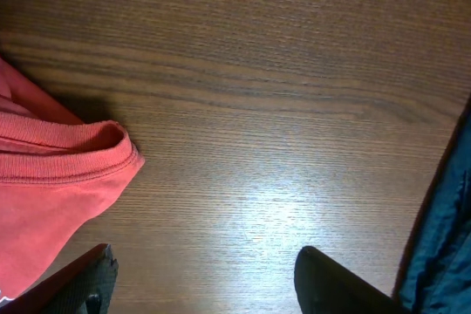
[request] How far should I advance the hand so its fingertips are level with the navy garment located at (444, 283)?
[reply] 12.4 centimeters forward.
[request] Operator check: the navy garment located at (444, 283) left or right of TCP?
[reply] Hmm, right.
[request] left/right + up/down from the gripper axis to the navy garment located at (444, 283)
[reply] Go 22.9 centimeters right and 15.1 centimeters down.
